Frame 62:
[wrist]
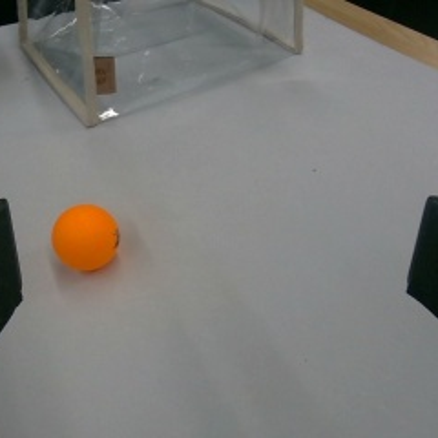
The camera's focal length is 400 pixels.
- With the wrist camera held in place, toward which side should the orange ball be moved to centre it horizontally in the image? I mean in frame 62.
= right
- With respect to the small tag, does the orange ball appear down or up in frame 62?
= down
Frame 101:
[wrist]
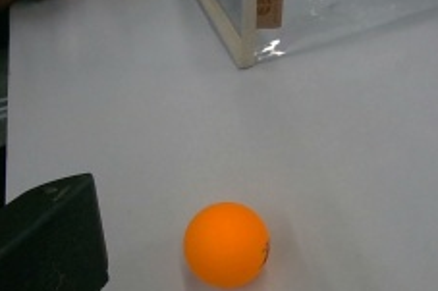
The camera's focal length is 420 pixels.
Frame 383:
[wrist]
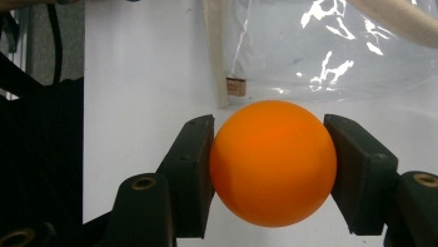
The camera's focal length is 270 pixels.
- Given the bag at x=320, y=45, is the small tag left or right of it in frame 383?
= left
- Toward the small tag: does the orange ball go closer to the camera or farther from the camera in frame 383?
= farther
